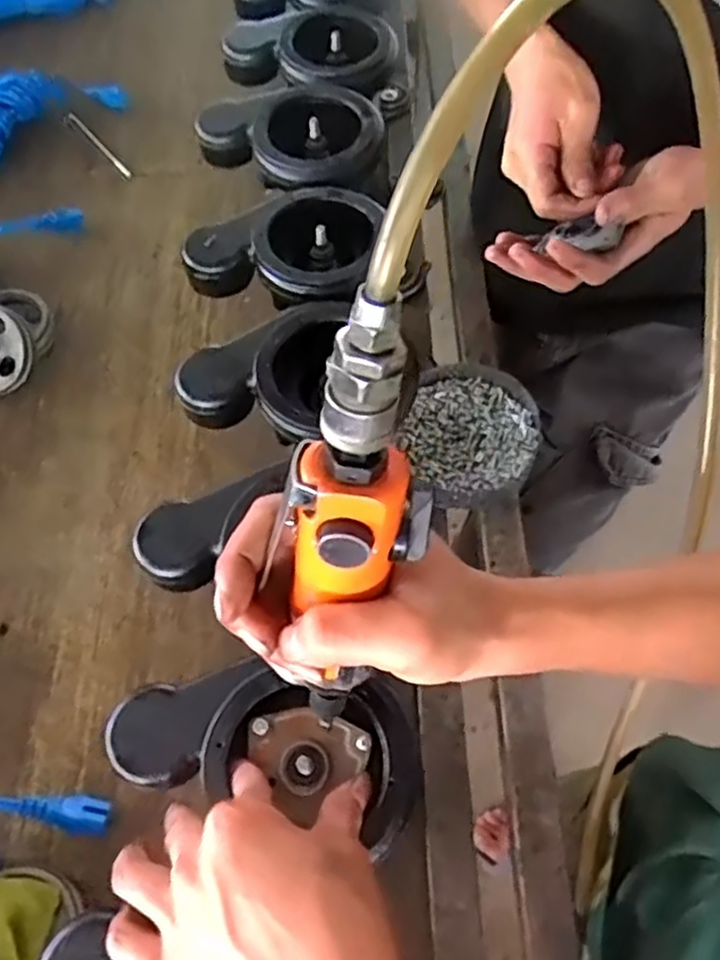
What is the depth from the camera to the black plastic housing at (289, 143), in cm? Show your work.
Edges: (196, 133), (384, 133)
True size parallel to the image plane: about 17.1 cm
Size in pixels = 384 - 196 = 188 px
Focal length: about 720 px
Depth = focal length * true size / size in pixels = 720 * 17.1 / 188 = 65.5 cm
